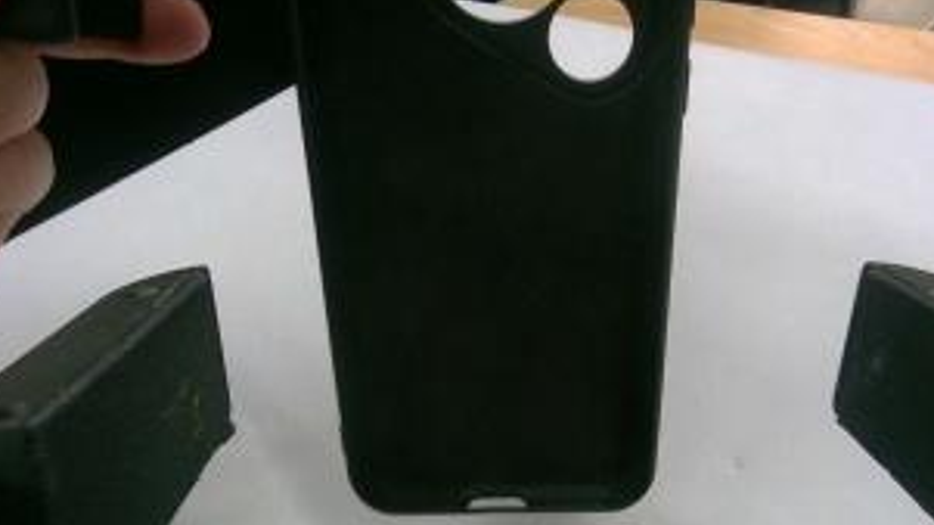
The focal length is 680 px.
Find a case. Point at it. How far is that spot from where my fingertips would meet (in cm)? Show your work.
Where the fingertips would meet: pixel (536, 346), depth ≈ 11.2 cm
Case: pixel (494, 246), depth ≈ 15.1 cm
Forward = object depth - fingertip depth = 15.1 - 11.2 = 3.9 cm
Right of the fingertips ≈ -0.6 cm
Down from the fingertips ≈ -2.0 cm
Distance = sqrt(forward^2 + right^2 + down^2) = sqrt(3.9^2 + (-0.6)^2 + (-2.0)^2) = 4.4 cm
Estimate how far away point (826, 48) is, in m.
0.426
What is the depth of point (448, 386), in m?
0.161
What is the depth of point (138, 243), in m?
0.378
